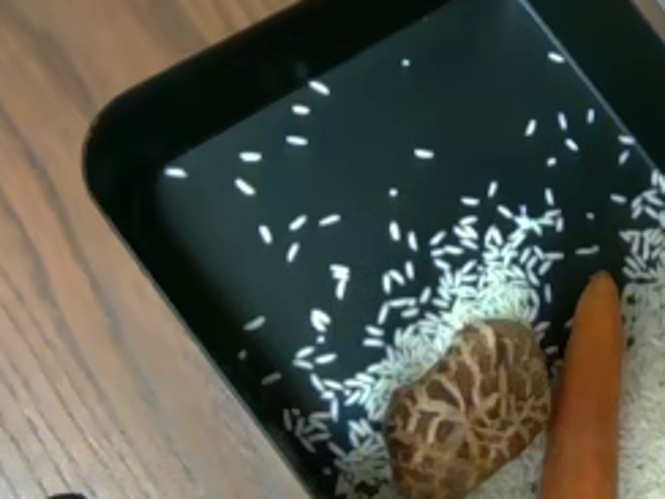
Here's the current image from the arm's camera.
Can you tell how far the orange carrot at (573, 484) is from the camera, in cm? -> 27 cm
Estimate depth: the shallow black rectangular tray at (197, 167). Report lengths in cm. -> 31 cm
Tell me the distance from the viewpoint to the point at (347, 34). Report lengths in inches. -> 12 in
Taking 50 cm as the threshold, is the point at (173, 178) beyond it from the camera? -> no
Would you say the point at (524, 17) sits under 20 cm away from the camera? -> no
